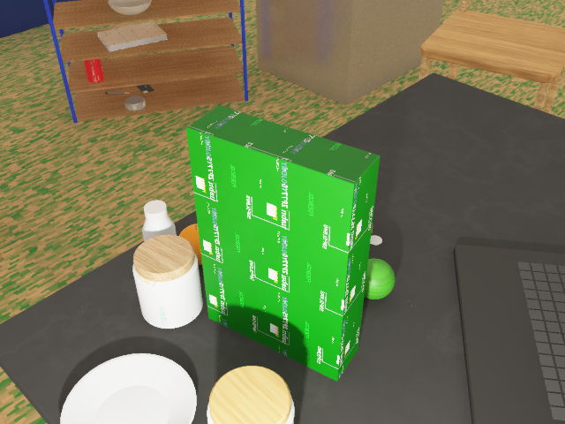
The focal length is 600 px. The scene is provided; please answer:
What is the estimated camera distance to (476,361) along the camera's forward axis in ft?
2.466

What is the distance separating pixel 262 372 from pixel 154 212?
29.1 cm

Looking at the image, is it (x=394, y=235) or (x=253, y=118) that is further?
(x=394, y=235)

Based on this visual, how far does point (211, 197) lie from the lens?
68.0 cm

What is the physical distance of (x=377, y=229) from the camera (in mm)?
971

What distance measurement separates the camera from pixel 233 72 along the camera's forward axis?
2573 mm

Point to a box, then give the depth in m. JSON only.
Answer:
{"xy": [283, 234], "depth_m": 0.648}

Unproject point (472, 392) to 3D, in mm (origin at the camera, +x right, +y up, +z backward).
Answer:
(225, -214, -716)

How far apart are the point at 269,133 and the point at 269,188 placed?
5.8 centimetres

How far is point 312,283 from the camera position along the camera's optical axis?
66.6 centimetres

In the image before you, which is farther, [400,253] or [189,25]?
[189,25]

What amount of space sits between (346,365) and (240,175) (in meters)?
0.288

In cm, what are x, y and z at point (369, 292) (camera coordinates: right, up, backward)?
(11.8, -11.0, -82.2)

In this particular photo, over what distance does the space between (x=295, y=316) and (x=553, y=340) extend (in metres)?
0.341

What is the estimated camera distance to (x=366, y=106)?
2.621 m

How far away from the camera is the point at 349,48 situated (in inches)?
96.83

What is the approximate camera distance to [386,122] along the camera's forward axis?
1.236 m

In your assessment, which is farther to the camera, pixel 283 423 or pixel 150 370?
pixel 150 370
